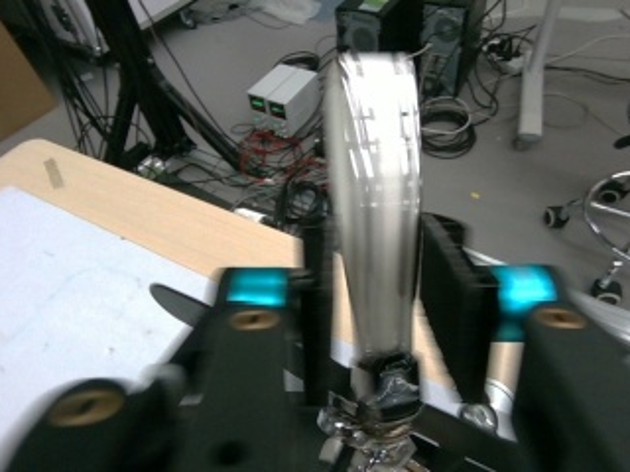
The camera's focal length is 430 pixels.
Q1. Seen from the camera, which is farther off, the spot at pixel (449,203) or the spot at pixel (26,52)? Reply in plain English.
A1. Between the spot at pixel (449,203) and the spot at pixel (26,52), the one lying at greater depth is the spot at pixel (26,52).

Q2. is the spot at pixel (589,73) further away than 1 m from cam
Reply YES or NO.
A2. YES

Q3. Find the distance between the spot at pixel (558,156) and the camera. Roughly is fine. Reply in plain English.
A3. The spot at pixel (558,156) has a depth from the camera of 1.3 m.

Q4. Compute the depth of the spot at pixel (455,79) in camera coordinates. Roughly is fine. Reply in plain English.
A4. In this image, the depth of the spot at pixel (455,79) is roughly 1.5 m.

